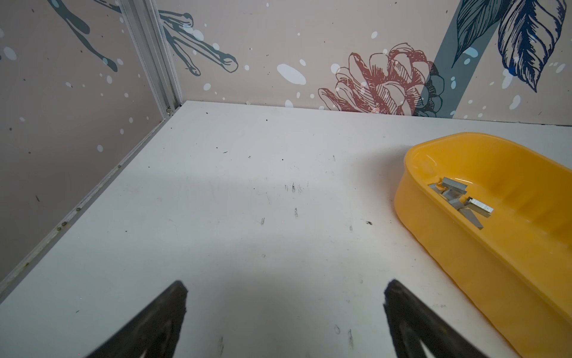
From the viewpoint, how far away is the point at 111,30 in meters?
0.322

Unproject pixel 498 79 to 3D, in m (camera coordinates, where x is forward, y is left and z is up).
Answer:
(0.406, -0.433, 0.179)

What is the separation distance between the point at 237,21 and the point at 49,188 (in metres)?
0.371

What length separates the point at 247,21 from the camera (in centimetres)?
37.2

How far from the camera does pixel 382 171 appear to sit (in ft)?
0.948

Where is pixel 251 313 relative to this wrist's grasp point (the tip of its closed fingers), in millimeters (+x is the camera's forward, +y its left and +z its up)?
(71, 27, -56)

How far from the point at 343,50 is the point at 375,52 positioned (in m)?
0.063

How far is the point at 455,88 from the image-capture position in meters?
0.420

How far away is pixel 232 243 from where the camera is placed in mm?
208

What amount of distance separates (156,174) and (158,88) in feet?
0.791

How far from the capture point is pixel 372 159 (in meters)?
0.308

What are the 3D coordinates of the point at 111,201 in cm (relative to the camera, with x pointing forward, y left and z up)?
(23.9, 20.5, -3.0)

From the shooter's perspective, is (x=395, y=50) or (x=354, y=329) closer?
(x=354, y=329)

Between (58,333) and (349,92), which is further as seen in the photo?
(349,92)

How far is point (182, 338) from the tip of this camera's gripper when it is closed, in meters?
0.117

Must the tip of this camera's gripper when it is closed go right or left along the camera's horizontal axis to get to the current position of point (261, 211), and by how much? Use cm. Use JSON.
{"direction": "left", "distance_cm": 2.6}

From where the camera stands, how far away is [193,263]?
0.192 metres

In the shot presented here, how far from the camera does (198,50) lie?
0.404m

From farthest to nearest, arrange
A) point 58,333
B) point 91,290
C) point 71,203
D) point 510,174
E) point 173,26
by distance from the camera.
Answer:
point 173,26 → point 71,203 → point 510,174 → point 91,290 → point 58,333

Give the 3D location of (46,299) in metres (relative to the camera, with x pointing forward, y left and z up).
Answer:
(0.167, 0.199, -0.097)

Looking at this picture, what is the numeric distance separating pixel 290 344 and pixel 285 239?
0.082m

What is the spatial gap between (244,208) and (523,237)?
309 millimetres

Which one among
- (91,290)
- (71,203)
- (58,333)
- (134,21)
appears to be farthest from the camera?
(134,21)

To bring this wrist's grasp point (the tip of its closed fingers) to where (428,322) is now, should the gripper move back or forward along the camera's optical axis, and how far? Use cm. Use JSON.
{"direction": "back", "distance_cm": 2.6}

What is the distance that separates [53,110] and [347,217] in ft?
1.269

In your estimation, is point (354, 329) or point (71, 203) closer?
point (354, 329)

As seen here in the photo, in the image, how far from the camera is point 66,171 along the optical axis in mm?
274
